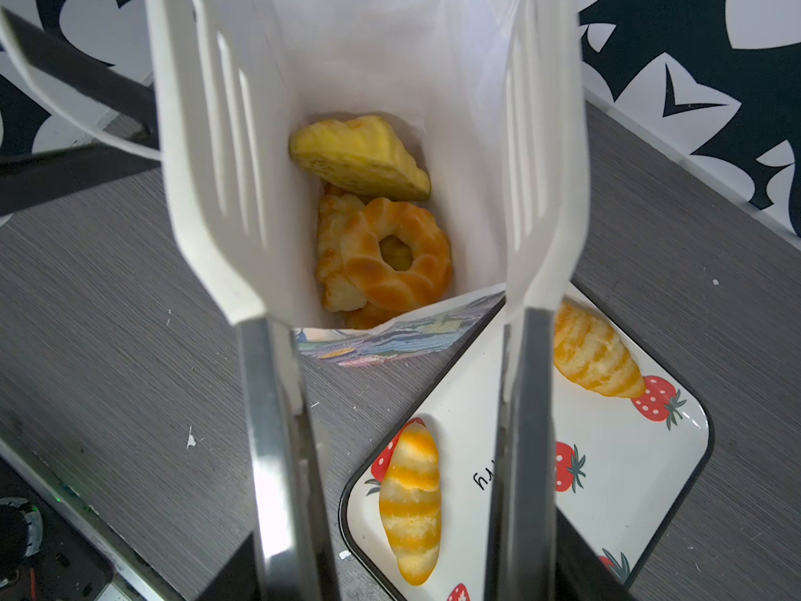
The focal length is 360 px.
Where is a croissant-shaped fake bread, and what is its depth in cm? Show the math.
Pixel: (594, 361)
Endpoints: (583, 387), (613, 327)
Size in the image = sqrt((613 - 583)^2 + (387 - 327)^2) = 67 px
Real size: about 6.6 cm
Distance from the camera = focal length * real size / size in the image = 360 * 6.6 / 67 = 35.5 cm
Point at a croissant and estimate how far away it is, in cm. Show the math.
Pixel: (411, 487)
Endpoints: (379, 504), (440, 504)
Size in the image = 440 - 379 = 61 px
Real size: about 5.8 cm
Distance from the camera = focal length * real size / size in the image = 360 * 5.8 / 61 = 34.2 cm
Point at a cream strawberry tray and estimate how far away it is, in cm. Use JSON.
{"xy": [633, 447], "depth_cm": 39.0}
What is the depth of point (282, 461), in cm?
6.4
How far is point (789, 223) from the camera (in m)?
0.479
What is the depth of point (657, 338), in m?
0.422
